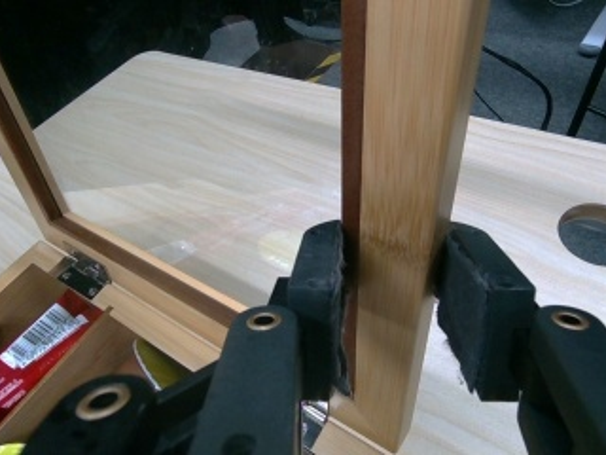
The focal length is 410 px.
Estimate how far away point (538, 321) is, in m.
0.070
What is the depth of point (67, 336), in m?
0.209
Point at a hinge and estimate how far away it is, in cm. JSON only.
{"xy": [84, 275], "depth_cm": 21.7}
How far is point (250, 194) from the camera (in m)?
0.336
